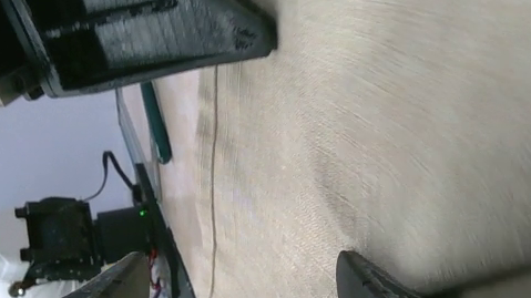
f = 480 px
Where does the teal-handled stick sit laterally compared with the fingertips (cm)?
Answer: Left: 9.1cm.
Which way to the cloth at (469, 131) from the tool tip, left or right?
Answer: Right.
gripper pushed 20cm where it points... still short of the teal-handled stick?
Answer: Yes.
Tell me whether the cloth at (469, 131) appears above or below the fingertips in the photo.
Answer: Above.
